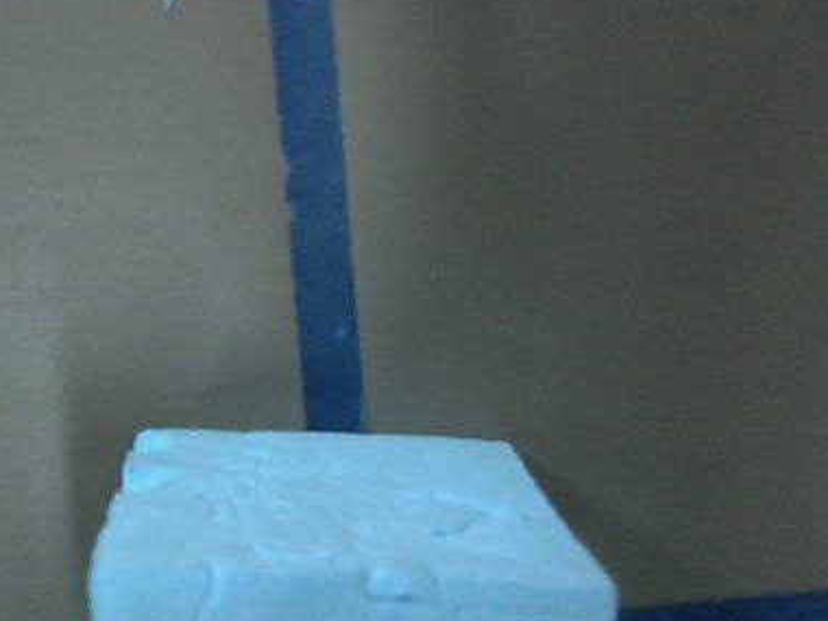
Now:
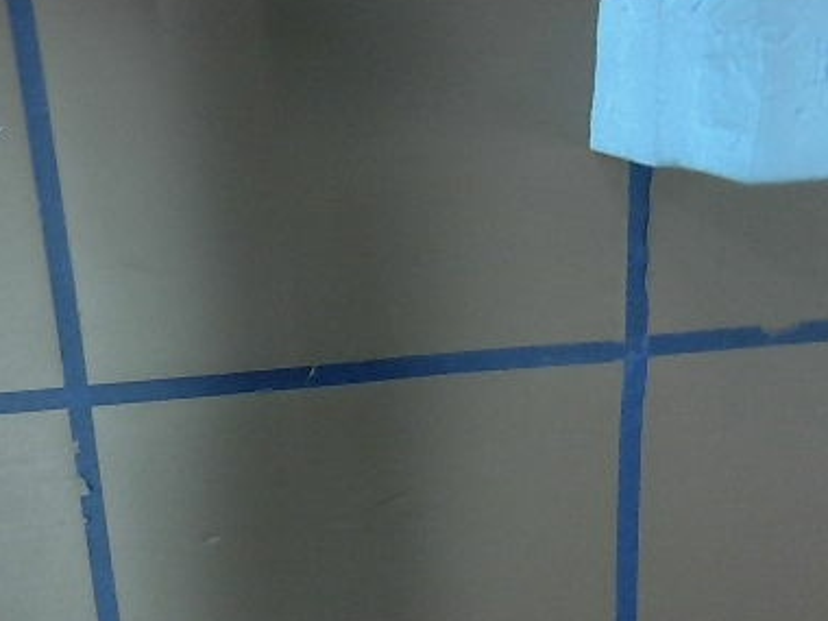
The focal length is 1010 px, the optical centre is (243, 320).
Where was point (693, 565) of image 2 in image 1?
out of view
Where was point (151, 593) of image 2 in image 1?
out of view
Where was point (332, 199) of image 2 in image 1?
out of view
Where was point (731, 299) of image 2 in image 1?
out of view
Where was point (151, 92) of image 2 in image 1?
out of view
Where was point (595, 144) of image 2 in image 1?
out of view
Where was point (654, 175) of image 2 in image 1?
out of view
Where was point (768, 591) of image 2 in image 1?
out of view
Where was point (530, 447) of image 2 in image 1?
out of view
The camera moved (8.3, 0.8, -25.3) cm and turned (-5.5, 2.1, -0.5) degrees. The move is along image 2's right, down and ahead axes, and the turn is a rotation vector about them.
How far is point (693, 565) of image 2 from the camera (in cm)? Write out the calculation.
In image 1: out of view, so can't triangulate
Estimated depth ≈ 46.5 cm
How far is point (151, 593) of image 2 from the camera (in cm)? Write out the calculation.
In image 1: out of view, so can't triangulate
Estimated depth ≈ 46.0 cm
